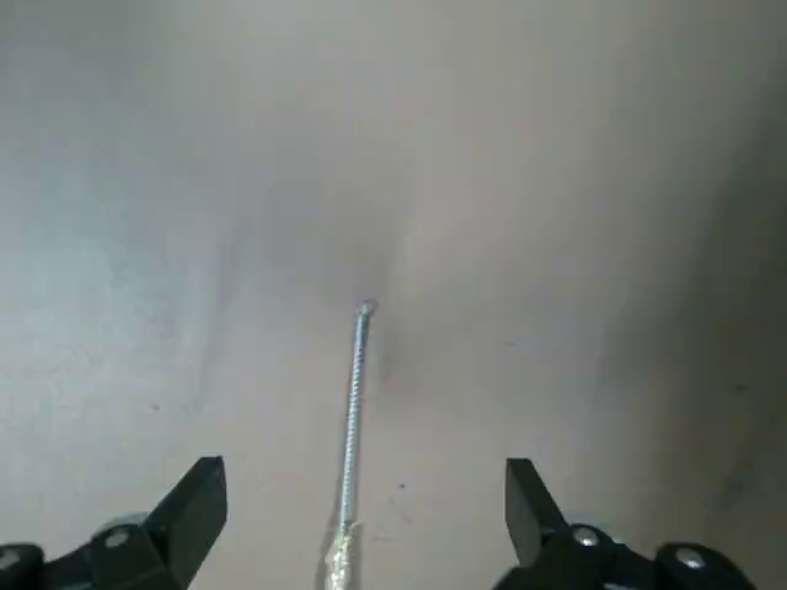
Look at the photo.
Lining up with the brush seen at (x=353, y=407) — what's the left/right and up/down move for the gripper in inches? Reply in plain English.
In the plane at right angles to the fingers, the tool must move to align with the brush seen at (x=353, y=407) by 0.4in to the left and 0.0in up.
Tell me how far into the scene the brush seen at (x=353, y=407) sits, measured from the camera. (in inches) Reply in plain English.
In camera coordinates, the brush seen at (x=353, y=407) has a depth of 8.2in.
